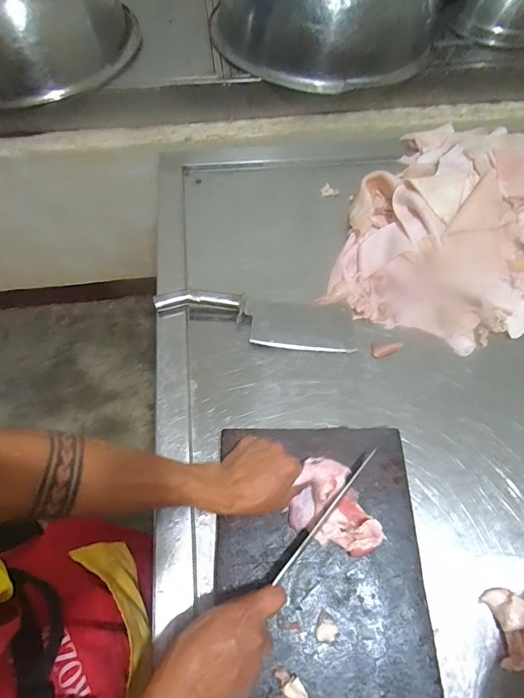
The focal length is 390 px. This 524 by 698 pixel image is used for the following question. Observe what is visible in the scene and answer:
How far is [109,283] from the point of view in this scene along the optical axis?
1.595 meters

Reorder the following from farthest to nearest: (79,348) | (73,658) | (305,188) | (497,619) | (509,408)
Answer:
(79,348) → (305,188) → (509,408) → (497,619) → (73,658)

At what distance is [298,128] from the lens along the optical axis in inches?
43.57

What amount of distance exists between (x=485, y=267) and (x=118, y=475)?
643 mm

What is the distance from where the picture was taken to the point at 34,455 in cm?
33.8

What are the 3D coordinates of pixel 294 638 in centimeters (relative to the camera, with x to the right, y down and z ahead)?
(3.7, 33.0, 44.7)

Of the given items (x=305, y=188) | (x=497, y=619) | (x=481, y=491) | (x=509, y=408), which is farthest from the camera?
(x=305, y=188)

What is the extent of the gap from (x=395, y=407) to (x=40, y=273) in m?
1.468

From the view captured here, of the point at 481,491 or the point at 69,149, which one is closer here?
the point at 481,491

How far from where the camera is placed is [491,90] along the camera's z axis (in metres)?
1.127

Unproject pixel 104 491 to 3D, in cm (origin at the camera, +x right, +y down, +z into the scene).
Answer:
(-14.8, 13.4, 36.7)

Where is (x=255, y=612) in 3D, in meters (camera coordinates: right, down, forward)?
(-0.006, 0.270, 0.402)

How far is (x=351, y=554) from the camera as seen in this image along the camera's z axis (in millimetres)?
477

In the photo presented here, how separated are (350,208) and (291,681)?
0.746 m

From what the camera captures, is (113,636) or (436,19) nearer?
(113,636)

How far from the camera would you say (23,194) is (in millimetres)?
1237

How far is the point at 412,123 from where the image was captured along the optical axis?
1.116 meters

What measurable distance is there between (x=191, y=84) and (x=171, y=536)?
1.131 metres

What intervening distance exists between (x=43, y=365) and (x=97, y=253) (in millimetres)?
512

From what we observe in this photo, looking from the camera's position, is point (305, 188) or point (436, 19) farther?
point (436, 19)

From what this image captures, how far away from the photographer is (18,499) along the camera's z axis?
33.1cm

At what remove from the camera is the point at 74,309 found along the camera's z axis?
162.4 cm

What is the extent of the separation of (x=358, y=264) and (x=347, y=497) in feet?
1.316
